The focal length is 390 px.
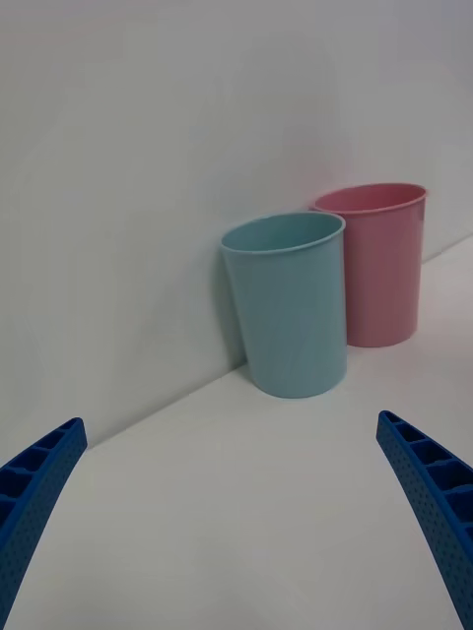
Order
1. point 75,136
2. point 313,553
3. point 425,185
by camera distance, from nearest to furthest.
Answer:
1. point 313,553
2. point 75,136
3. point 425,185

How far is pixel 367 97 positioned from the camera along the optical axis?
0.623 m

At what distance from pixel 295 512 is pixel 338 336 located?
9.28 inches

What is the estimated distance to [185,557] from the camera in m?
0.380

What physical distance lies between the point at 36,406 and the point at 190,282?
256 millimetres

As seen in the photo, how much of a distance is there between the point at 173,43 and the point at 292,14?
0.182m

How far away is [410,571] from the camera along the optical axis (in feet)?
1.087

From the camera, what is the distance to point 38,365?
47.1 centimetres

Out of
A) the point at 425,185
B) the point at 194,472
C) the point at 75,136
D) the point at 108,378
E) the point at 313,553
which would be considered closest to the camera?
the point at 313,553

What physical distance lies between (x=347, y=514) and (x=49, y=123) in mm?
508

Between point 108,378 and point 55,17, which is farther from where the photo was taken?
point 108,378

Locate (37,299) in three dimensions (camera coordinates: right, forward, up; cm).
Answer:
(-22.9, 44.8, 2.0)

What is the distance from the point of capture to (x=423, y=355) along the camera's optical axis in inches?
22.81

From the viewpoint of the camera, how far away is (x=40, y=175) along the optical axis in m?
0.414

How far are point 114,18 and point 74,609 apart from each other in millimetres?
592

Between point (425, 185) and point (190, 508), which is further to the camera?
point (425, 185)

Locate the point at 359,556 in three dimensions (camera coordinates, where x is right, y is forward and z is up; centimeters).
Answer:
(11.3, 35.0, -21.9)

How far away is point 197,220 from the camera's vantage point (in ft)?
1.736

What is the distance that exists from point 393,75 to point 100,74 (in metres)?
0.486

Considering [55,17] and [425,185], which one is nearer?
[55,17]

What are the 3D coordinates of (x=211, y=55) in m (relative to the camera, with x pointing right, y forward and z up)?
(-0.029, 0.472, 0.322)

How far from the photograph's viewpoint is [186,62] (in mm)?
459

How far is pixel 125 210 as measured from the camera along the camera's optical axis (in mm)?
474
